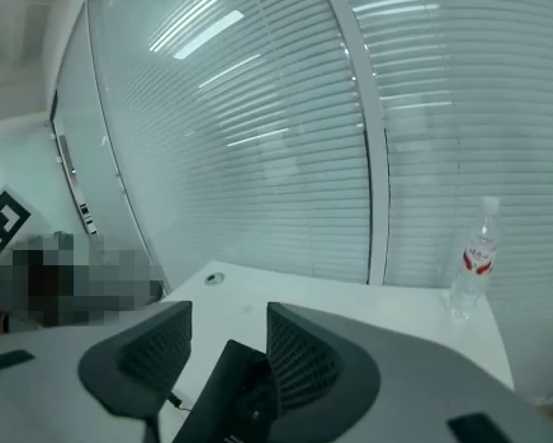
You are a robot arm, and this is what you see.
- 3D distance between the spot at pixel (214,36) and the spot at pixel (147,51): 31.6cm
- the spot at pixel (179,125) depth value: 51.8cm
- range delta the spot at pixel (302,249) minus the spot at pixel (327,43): 22.5cm
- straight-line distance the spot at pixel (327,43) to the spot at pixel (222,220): 54.8cm
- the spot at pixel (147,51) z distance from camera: 43.2cm
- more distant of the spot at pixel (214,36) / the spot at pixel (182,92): the spot at pixel (182,92)
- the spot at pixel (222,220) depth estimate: 60.3cm
